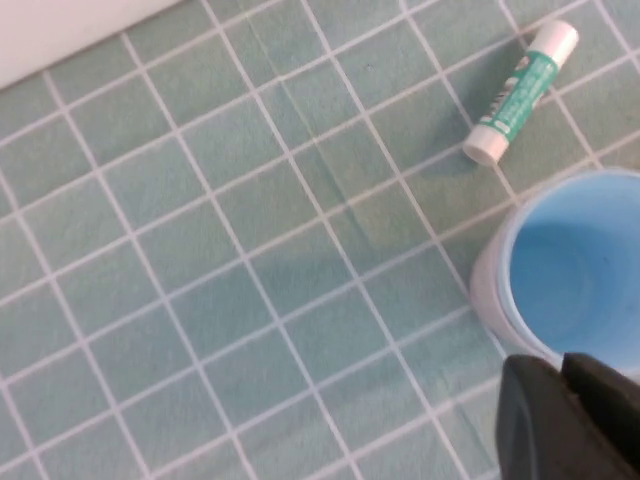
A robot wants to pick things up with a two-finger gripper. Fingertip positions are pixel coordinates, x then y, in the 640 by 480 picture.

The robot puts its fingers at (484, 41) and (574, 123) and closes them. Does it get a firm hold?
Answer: Yes

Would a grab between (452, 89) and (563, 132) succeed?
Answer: Yes

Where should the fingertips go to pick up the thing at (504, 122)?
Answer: [[486, 75], [552, 116]]

